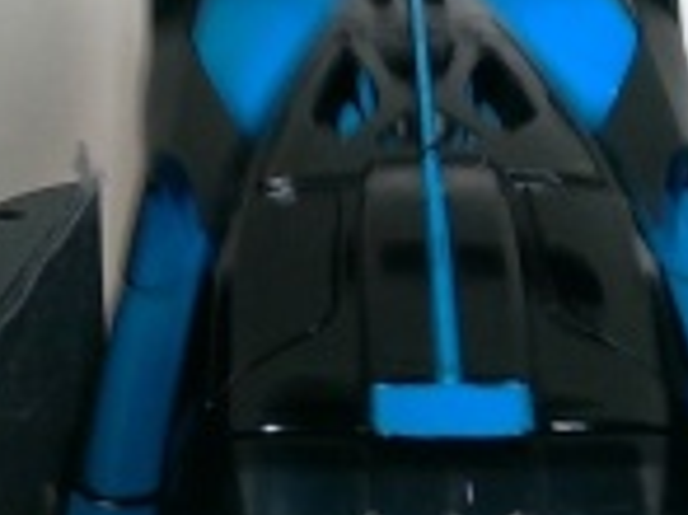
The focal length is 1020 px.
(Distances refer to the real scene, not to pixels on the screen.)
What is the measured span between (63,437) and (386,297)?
1.13 inches

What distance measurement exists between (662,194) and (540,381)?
30mm

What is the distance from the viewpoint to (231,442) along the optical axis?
7.9 cm

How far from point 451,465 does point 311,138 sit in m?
0.034

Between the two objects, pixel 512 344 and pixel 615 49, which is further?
pixel 615 49

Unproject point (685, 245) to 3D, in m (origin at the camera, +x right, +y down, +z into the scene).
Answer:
(0.032, -0.001, 0.096)

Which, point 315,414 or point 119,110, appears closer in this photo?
point 315,414

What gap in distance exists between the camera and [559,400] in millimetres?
80

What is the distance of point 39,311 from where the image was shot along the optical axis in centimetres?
7.9

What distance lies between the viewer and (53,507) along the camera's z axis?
8.2 cm

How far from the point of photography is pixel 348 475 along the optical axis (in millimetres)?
77

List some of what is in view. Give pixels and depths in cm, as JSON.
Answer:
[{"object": "blue-and-black toy race car", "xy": [423, 316], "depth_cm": 8.2}]

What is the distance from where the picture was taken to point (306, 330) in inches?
3.25

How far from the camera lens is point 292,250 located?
8.8cm

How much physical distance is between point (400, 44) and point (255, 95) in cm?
1.7

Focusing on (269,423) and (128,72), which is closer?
(269,423)

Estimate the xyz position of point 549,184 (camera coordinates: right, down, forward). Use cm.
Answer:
(1.8, -0.7, 9.1)

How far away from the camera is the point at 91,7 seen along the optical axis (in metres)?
0.182
